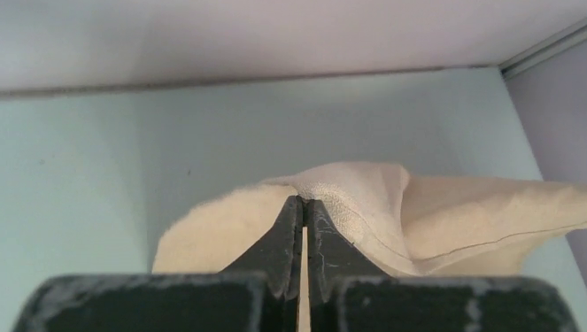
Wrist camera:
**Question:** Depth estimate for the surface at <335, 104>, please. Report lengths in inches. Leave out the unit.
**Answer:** 18.6

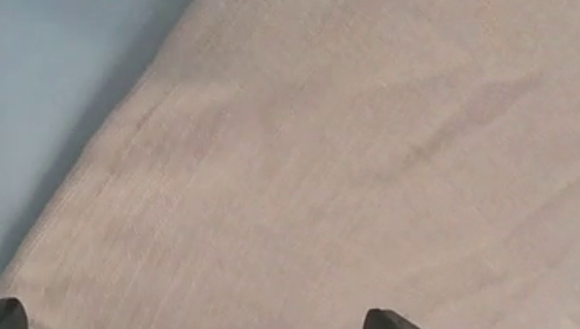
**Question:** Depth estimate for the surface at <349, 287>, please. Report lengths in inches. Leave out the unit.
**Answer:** 9.3

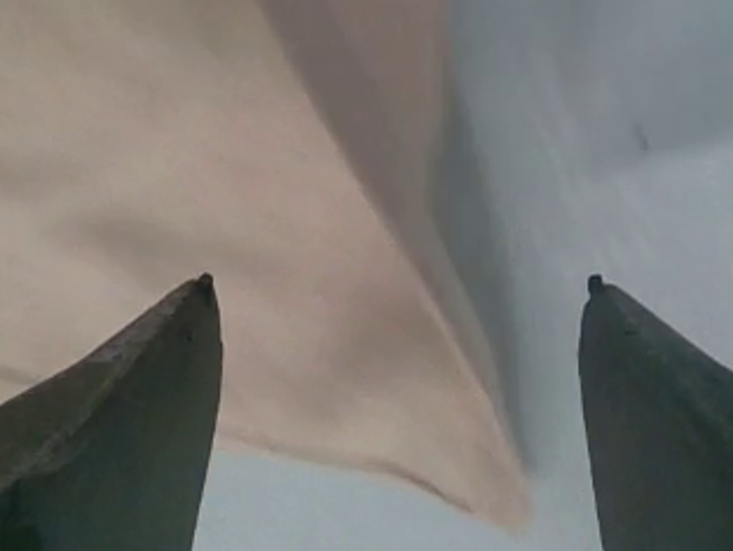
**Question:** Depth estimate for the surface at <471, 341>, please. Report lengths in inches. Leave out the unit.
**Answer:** 7.5

